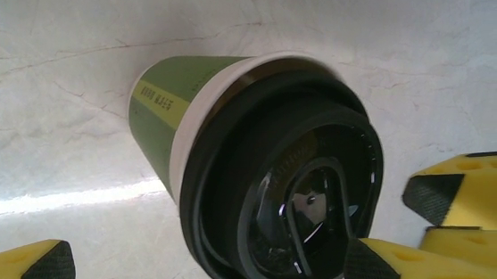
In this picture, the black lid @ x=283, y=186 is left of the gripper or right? right
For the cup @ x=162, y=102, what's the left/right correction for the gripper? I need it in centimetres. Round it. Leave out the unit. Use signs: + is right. -2
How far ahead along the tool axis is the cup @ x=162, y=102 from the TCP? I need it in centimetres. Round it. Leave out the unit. 7
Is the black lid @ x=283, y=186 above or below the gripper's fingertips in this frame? above
